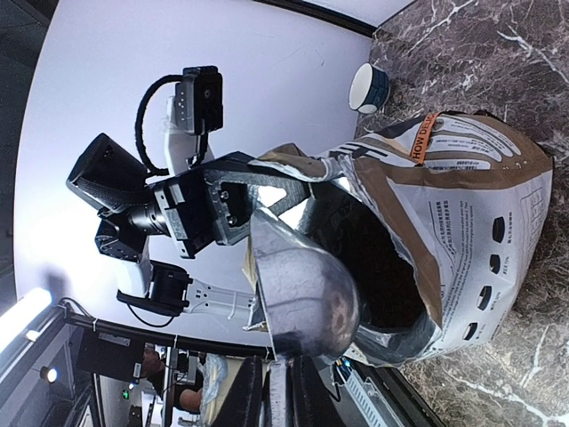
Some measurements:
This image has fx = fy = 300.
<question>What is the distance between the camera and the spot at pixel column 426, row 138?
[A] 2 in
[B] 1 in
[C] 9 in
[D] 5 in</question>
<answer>[C]</answer>
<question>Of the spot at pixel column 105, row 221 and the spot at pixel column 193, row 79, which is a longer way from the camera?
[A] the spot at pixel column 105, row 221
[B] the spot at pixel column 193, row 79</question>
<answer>[A]</answer>
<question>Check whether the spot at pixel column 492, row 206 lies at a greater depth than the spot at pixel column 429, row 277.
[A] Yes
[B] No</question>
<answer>[A]</answer>
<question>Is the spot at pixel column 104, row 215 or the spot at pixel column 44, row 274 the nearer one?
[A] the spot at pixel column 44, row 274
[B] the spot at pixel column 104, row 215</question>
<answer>[B]</answer>
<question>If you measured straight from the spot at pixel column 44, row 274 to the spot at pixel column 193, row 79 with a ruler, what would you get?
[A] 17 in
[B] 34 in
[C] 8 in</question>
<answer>[B]</answer>
